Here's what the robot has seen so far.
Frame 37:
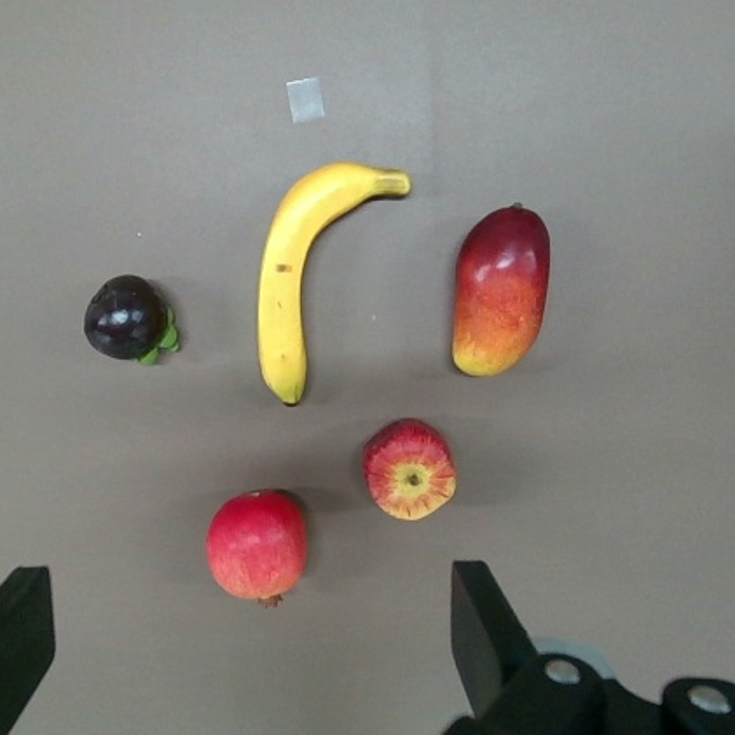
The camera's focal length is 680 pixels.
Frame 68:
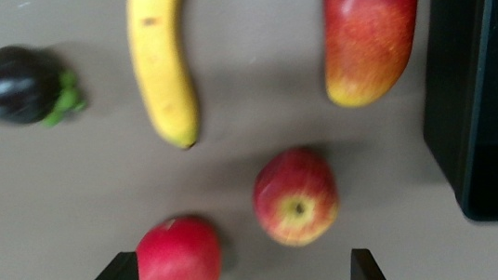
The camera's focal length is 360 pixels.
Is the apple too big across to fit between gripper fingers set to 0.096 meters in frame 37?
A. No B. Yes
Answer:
A
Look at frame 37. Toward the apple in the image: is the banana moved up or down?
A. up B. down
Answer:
B
